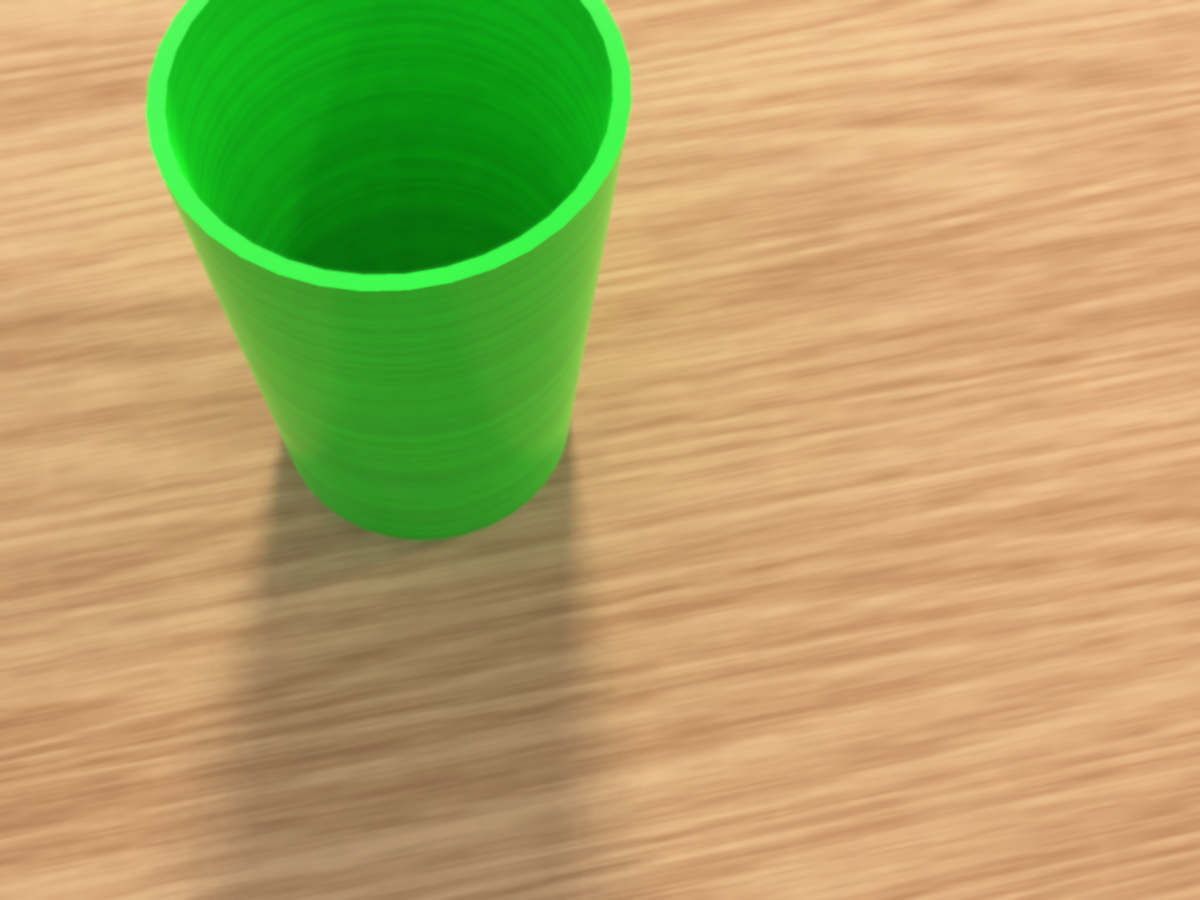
**Question:** How far away from the viewer does the cup seen at (401,190) sit?
**Answer:** I'd say 487 millimeters.

**Question:** How far away from the viewer does the surface at (509,449) sit?
**Answer:** I'd say 465 millimeters.

**Question:** How far away from the viewer does the surface at (192,78) sit?
**Answer:** I'd say 431 millimeters.

**Question:** How far away from the viewer does the surface at (612,179) sit?
**Answer:** I'd say 418 millimeters.

**Question:** How far away from the viewer does the surface at (470,313) sit?
**Answer:** I'd say 412 millimeters.

**Question:** How far away from the viewer does the surface at (1087,58) sit?
**Answer:** I'd say 546 millimeters.

**Question:** Could you work out the distance between the surface at (612,179) and the cup seen at (401,190)?
**Answer:** About 80 millimeters, straight-line.

